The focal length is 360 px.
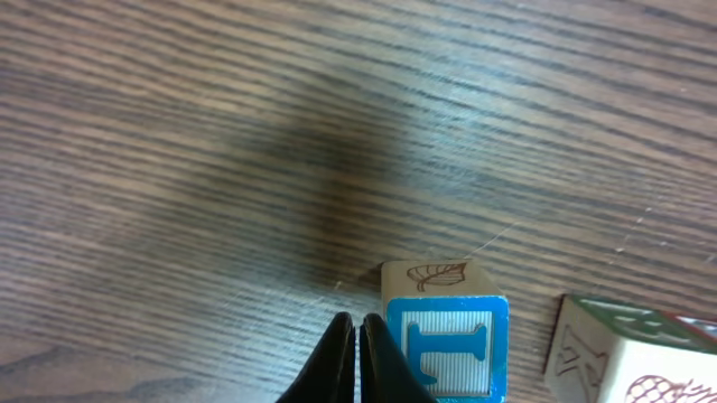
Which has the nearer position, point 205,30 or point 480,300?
point 480,300

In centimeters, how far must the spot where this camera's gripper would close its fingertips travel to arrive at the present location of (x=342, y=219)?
3.6

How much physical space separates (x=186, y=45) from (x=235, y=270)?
7.2 centimetres

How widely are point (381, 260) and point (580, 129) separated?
73mm

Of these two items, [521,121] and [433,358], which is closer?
[433,358]

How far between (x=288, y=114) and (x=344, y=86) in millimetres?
19

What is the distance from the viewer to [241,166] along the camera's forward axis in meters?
0.115

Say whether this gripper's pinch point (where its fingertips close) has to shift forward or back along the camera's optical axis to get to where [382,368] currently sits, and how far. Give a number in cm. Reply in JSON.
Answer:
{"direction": "back", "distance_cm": 3.1}

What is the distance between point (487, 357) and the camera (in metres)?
0.088

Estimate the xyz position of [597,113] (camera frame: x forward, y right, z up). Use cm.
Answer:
(10.9, 7.4, 2.6)

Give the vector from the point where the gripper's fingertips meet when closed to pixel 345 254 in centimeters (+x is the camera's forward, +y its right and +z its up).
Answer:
(2.3, -0.3, 1.7)

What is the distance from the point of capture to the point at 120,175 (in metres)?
0.117

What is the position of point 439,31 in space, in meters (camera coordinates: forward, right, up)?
(0.108, 0.025, 0.050)

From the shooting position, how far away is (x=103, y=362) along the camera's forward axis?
126mm

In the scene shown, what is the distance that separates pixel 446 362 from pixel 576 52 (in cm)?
9.6

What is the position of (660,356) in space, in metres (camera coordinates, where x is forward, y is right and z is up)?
(0.087, 0.074, -0.038)

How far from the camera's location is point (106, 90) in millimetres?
113

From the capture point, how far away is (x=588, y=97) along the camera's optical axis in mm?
109

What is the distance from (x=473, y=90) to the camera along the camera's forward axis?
0.110 m

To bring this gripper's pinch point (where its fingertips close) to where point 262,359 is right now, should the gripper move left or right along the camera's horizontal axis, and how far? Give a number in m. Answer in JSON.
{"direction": "left", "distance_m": 0.031}

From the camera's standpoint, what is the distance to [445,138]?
0.367 feet

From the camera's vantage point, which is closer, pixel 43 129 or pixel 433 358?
pixel 433 358

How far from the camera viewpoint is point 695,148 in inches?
4.32

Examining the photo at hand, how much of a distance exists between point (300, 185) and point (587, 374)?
0.323 ft
